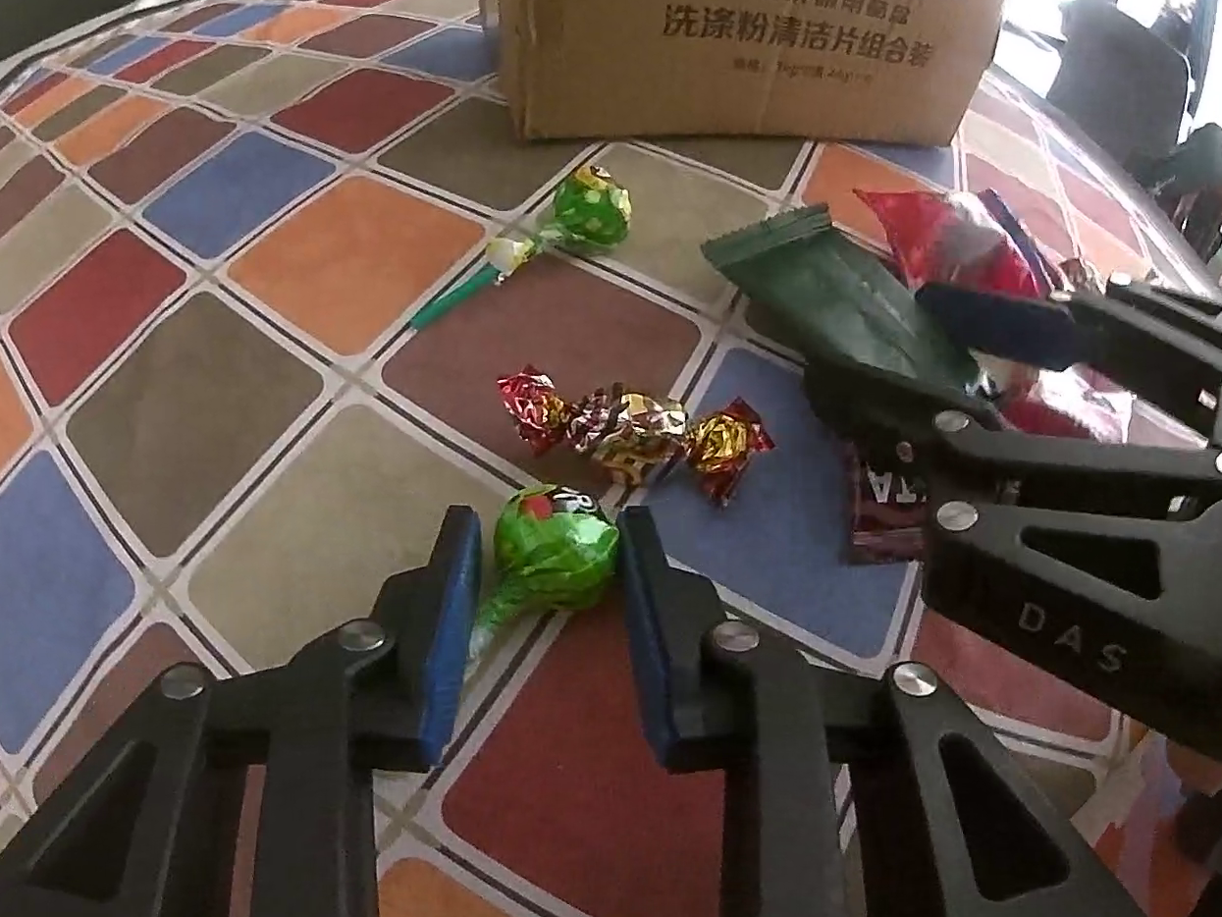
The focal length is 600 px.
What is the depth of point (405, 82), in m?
0.27
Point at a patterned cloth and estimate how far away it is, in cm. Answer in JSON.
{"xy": [120, 408], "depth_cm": 14.6}
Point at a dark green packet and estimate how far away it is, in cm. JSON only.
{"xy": [834, 294], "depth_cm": 15.3}
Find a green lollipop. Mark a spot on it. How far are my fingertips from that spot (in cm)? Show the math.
Where the fingertips would meet: pixel (545, 527), depth ≈ 13.1 cm
Green lollipop: pixel (556, 546), depth ≈ 10.7 cm
Forward = object depth − fingertip depth = 10.7 − 13.1 = -2.4 cm
Right of the fingertips ≈ 0.2 cm
Down from the fingertips ≈ -0.3 cm
Straight-line distance = √(forward² + right² + down²) = √((-2.4)² + 0.2² + (-0.3)²) = 2.4 cm
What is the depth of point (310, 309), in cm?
17.1
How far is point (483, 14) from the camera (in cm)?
29.8
